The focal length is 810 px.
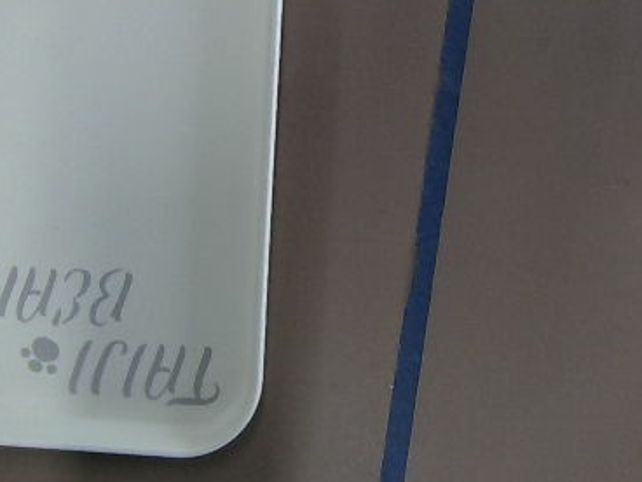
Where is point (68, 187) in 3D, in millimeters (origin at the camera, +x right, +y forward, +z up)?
(-106, 349, 23)

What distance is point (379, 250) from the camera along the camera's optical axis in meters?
0.340

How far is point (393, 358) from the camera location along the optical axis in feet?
1.127

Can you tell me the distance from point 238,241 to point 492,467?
5.66 inches

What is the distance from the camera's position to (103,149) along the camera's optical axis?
0.346 m

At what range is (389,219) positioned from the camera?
0.338m

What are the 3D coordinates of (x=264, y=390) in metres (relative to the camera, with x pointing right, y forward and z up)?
(-0.024, 0.350, -0.063)

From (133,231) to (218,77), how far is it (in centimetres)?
7.4

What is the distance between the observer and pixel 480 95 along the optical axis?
330mm

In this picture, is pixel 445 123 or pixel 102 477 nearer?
pixel 445 123

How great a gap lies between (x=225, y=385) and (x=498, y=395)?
0.115 meters

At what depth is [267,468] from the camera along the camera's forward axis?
0.353 m

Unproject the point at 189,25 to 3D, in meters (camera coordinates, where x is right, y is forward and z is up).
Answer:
(-0.055, 0.337, 0.090)

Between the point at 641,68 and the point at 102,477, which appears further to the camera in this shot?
the point at 102,477

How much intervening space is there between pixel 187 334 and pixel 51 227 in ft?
0.240

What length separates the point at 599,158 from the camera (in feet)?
1.075

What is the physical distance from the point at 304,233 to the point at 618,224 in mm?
132

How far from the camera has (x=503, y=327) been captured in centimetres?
33.8

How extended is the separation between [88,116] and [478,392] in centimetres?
20.2

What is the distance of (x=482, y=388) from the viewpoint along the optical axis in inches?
13.45
